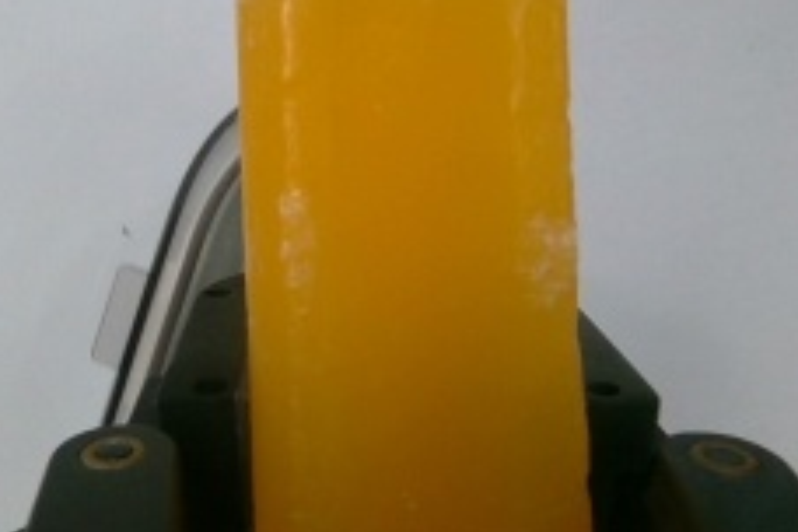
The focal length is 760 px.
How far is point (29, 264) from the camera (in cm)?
21.9
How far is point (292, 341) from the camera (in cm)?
7.5
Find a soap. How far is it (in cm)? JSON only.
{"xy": [414, 372], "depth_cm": 7.5}
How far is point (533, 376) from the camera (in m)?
0.076
